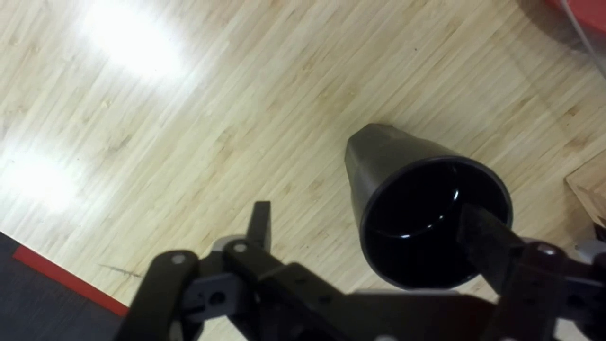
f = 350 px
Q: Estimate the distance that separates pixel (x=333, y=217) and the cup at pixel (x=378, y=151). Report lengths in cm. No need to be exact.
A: 13cm.
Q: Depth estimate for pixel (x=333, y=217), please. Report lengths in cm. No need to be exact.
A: 32cm.
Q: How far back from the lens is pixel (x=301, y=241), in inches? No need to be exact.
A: 13in.
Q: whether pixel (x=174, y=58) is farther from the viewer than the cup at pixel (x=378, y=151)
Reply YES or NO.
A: YES.
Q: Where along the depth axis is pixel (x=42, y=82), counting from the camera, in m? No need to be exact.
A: 0.27m.
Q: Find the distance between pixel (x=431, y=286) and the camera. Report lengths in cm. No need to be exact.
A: 19cm.
